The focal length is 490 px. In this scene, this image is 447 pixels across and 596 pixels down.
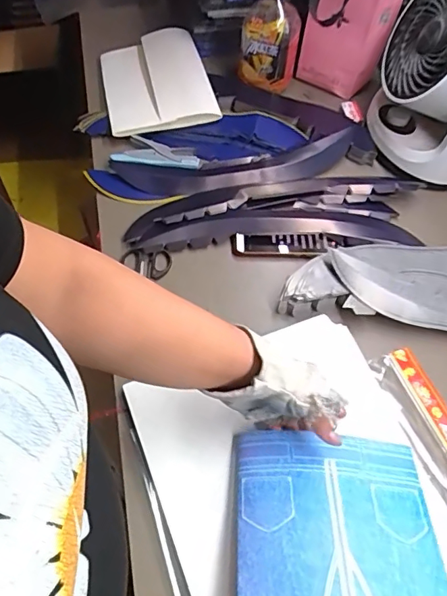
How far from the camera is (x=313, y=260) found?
2.363ft

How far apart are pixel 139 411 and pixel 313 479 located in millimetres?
214

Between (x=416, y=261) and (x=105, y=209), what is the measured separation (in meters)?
0.49

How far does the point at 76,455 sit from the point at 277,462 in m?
0.35

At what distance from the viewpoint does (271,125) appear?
89.2 cm

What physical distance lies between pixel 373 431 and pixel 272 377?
0.18 m

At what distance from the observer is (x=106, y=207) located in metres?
0.81

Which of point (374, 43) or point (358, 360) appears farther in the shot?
point (374, 43)

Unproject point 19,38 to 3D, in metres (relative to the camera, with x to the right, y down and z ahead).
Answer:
(-0.757, -0.964, 1.731)

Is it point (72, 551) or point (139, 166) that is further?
point (139, 166)

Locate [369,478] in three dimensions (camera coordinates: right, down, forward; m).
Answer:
(0.152, 0.190, 0.538)

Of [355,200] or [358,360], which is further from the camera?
[355,200]

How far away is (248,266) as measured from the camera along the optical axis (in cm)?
74.8

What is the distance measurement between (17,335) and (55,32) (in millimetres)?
1800

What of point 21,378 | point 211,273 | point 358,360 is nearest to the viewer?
point 21,378

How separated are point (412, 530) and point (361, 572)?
76 millimetres

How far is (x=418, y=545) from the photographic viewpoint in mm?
506

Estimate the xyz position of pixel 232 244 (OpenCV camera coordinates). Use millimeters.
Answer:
(13, -83, 756)

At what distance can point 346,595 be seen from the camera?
454 millimetres

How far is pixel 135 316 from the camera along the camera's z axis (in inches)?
16.15

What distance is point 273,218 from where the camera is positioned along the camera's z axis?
75.6 cm

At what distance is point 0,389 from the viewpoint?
7.58 inches

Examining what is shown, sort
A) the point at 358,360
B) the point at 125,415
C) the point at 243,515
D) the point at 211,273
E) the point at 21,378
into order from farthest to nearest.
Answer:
the point at 211,273 > the point at 358,360 > the point at 125,415 > the point at 243,515 > the point at 21,378
